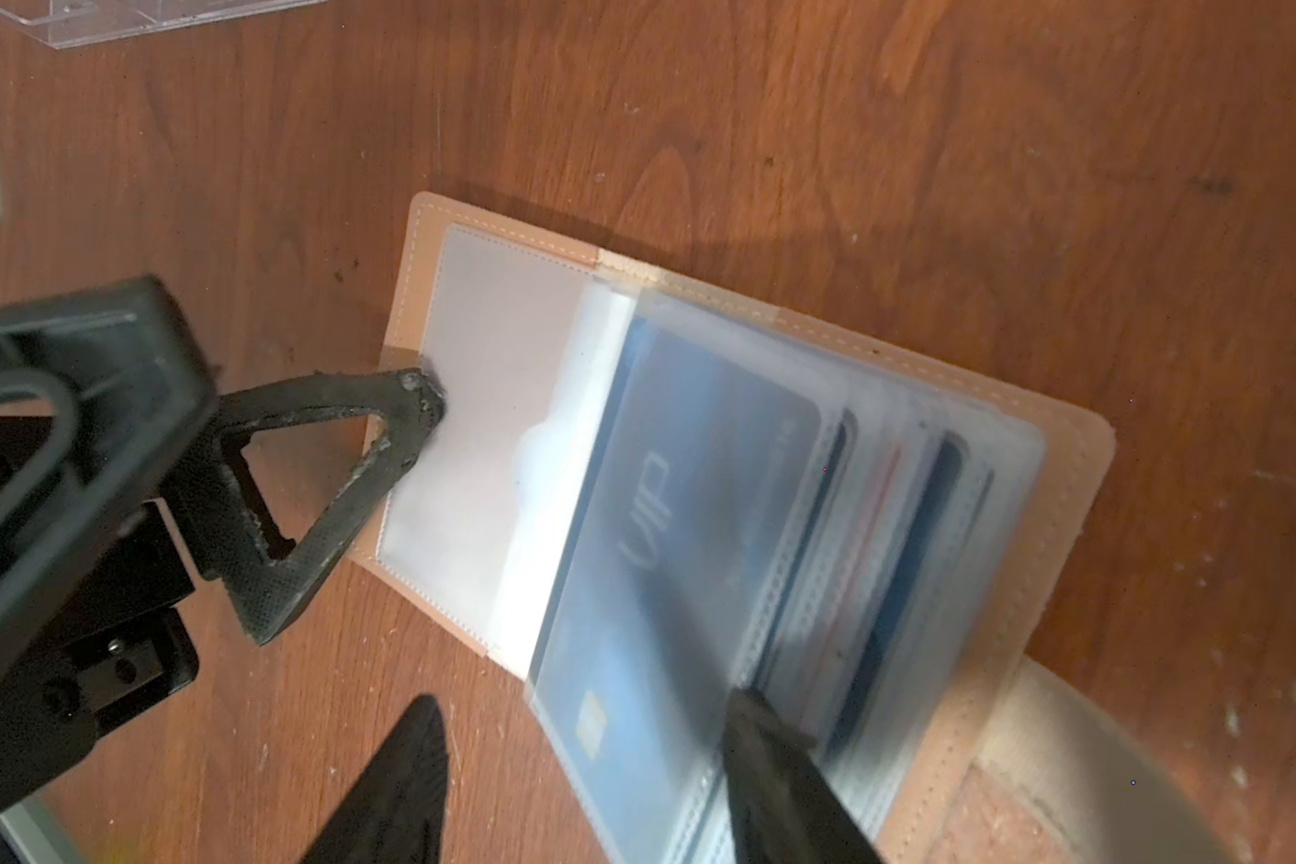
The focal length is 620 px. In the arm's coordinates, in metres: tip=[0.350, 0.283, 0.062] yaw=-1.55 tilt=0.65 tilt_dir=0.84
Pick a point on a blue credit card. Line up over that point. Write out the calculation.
Blue credit card: pixel (698, 478)
Going straight down, the gripper lands at: (650, 672)
Error right in the picture ≈ 0.008 m
Error up in the picture ≈ 0.033 m
Picture right, in the arm's axes = (cos(yaw), sin(yaw)) = (cos(-1.55), sin(-1.55)) = (0.021, -1.000)
Picture up, in the arm's axes = (-sin(yaw), cos(yaw)) = (1.000, 0.021)
Move = error right × picture right + error up × picture up = 0.008 × (0.021, -1.000) + 0.033 × (1.000, 0.021) = (0.033, -0.007) m
New position = tip + move = (0.350, 0.283) + (0.033, -0.007) = (0.383, 0.276) m
Distance to move = √(0.033² + (-0.007)²) = 0.034 m
Lined up before moving (within 0.02 m)? 0.034 ≥ 0.02, so no
